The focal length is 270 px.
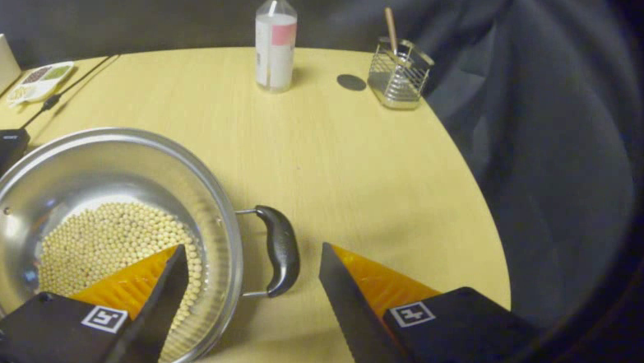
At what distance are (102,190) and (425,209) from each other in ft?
1.24

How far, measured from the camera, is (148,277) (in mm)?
94

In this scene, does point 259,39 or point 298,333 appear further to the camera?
point 259,39

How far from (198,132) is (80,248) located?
9.00 inches

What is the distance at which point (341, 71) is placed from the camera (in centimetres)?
46.7

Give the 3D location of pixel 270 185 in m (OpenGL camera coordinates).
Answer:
(-0.057, -0.006, -0.290)

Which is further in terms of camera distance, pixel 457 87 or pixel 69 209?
pixel 457 87

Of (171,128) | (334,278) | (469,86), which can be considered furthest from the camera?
(469,86)

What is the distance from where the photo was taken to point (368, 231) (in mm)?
278

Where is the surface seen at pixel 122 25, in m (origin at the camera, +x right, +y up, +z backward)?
(-0.397, 0.363, -0.335)

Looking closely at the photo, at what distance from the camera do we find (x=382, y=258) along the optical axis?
263 mm

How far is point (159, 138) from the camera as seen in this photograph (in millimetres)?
189

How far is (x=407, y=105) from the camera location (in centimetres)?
41.1

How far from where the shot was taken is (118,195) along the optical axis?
0.23 m

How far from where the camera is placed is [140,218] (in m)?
0.23

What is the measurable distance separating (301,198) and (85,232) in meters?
0.25

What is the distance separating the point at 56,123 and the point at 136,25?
29.0 cm

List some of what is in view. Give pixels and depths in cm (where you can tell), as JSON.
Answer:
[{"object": "small bottle", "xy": [274, 38], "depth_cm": 31.0}, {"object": "wire basket", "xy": [399, 72]}]
